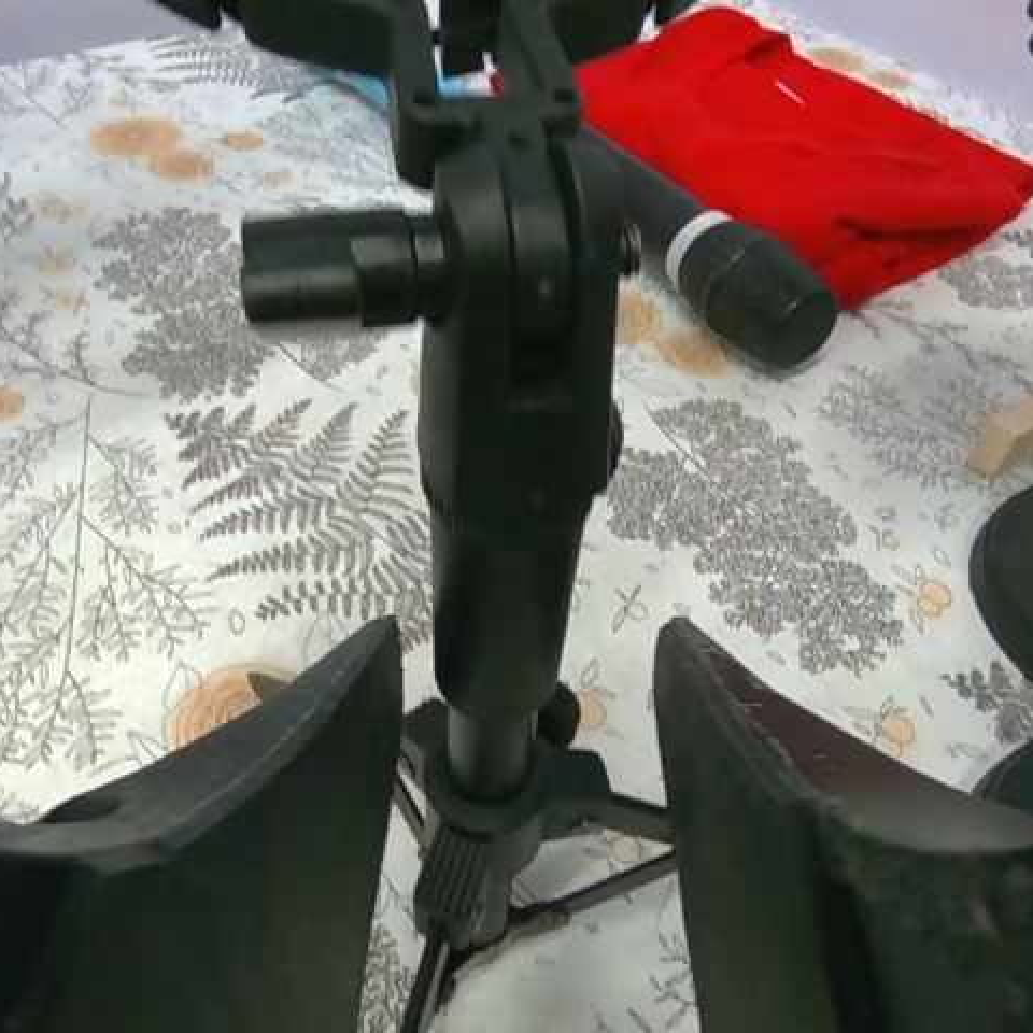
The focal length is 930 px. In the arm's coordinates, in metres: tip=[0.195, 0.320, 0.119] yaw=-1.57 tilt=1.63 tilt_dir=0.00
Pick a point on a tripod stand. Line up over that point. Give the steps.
Tripod stand: at (502, 431)
Where the gripper would land: (524, 641)
Gap right in the picture ≈ -0.006 m
Gap up in the picture ≈ -0.019 m (measured in the arm's xy plane; from this camera angle, the point appears above the landing spot)
Picture right, in the arm's axes = (cos(yaw), sin(yaw)) = (cos(-1.57), sin(-1.57)) = (0.001, -1.000)
Picture up, in the arm's axes = (-sin(yaw), cos(yaw)) = (1.000, 0.001)
Move = gap right · picture right + gap up · picture up = -0.006 · (0.001, -1.000) + (-0.019) · (1.000, 0.001) = (-0.019, 0.006) m
Goal = tip + move = (0.195, 0.320) + (-0.019, 0.006) = (0.176, 0.326) m
Distance to move = √((-0.019)² + 0.006²) = 0.01992 m
Lined up before the move (within 0.02 m)? 0.01992 < 0.02, so yes
